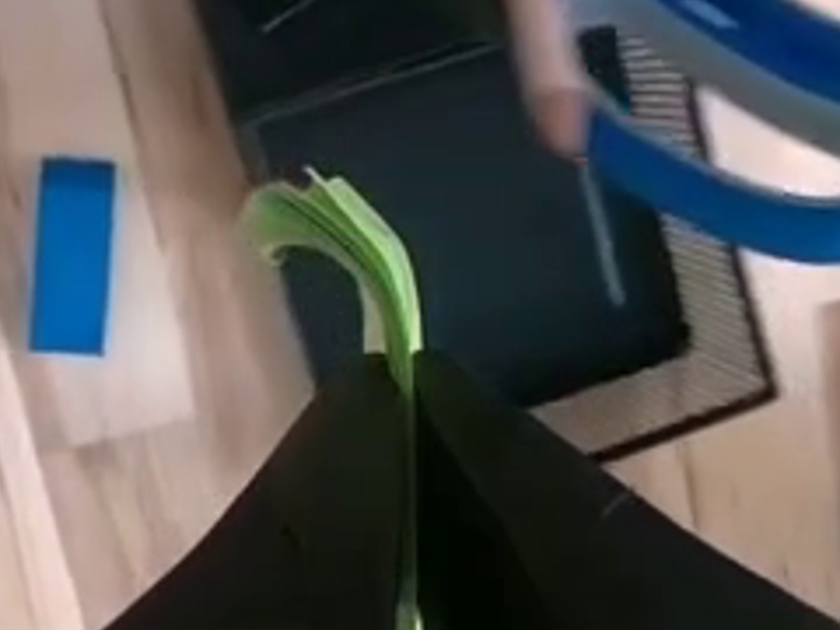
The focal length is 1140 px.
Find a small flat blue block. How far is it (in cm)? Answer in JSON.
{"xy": [75, 253], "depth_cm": 29.0}
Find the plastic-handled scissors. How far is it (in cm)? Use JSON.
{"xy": [806, 61], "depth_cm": 16.9}
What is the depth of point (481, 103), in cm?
30.1
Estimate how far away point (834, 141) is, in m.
0.168
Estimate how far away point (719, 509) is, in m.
0.337
